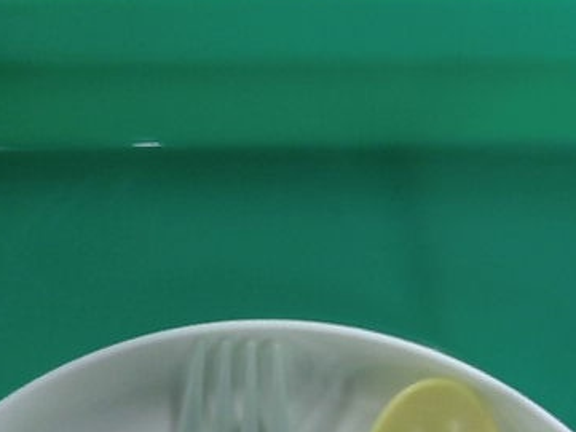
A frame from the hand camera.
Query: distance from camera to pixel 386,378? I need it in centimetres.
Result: 15.6 centimetres
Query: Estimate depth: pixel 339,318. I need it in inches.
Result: 6.7 inches
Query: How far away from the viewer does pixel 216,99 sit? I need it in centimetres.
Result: 16.0 centimetres
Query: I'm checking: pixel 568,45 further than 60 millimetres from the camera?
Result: yes
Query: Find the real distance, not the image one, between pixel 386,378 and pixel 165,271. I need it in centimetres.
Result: 5.7 centimetres
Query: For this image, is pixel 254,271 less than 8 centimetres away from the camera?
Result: no
